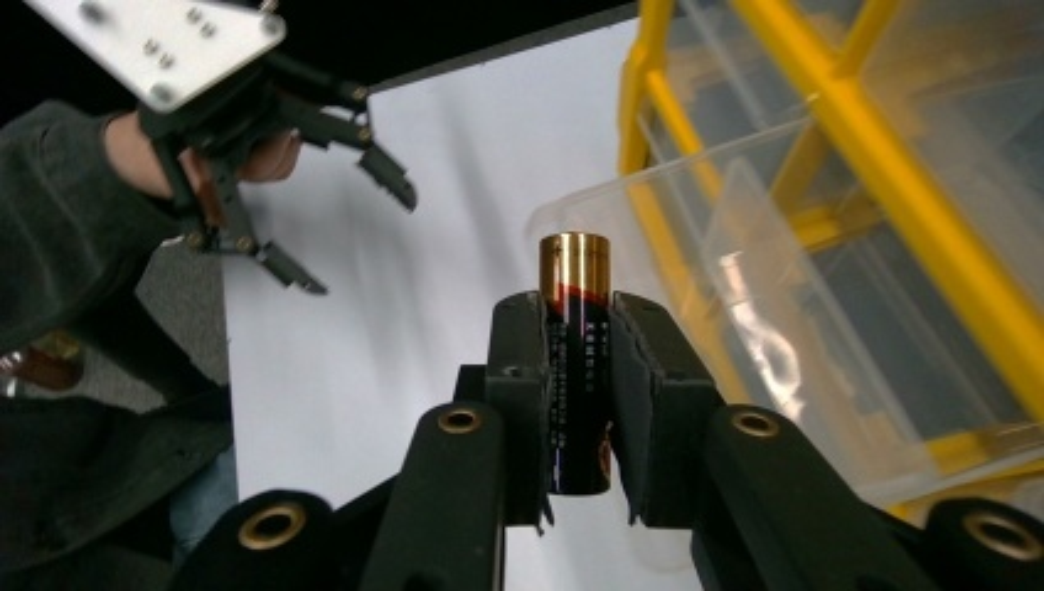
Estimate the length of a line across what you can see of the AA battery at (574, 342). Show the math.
Real size ≈ 4.5 cm
Opposite edges: (574, 232), (574, 493)
Apparent size = 493 - 232 = 261 px
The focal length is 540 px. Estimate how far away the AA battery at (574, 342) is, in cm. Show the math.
Depth = focal length × real size / apparent size = 540 × 4.5 / 261 = 9.3 cm
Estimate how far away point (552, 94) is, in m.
0.472
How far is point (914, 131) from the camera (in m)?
0.151
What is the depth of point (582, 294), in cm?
9.4
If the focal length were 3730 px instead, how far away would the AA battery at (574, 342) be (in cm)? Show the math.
Depth = focal length × real size / apparent size = 3730 × 4.5 / 261 = 64.3 cm
